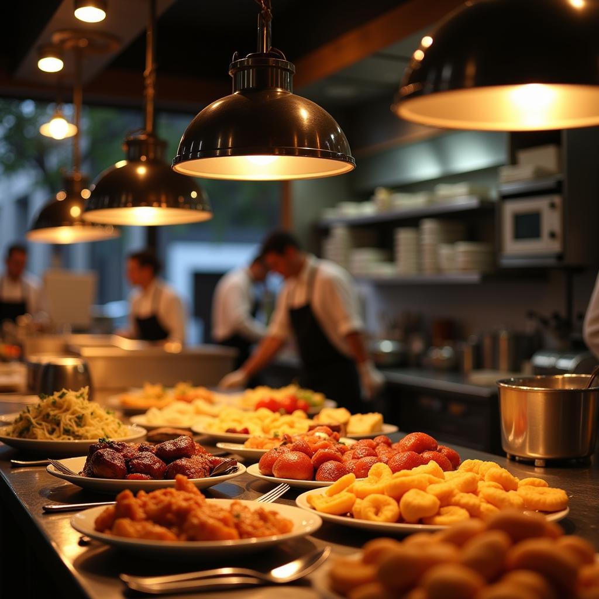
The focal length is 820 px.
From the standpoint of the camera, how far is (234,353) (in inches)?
194

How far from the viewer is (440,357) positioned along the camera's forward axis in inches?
212

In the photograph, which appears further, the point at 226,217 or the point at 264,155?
the point at 226,217

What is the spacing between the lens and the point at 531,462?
7.16ft

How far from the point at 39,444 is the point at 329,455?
0.87 meters

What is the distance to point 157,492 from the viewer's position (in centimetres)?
142

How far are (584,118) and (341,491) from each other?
2.93 ft

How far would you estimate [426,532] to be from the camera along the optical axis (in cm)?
141

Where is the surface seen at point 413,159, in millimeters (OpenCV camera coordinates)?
(869, -1064, 6199)

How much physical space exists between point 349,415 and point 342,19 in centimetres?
344

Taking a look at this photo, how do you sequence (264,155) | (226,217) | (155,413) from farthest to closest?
(226,217), (155,413), (264,155)

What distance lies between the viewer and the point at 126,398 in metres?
3.14

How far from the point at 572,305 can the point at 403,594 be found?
4.08 m

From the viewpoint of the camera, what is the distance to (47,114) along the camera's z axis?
7074 millimetres

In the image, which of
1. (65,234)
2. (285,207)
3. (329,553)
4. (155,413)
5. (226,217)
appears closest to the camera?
(329,553)

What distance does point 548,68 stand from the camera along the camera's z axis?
128 cm

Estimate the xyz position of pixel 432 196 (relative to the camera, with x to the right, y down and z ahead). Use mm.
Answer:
(914, -709, 5605)

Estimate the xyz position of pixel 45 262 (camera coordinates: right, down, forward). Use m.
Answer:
(-2.80, -0.41, 8.98)

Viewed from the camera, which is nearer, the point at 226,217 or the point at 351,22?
the point at 351,22

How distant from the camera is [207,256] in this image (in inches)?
407

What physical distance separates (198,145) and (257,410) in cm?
103

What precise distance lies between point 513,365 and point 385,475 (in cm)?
353
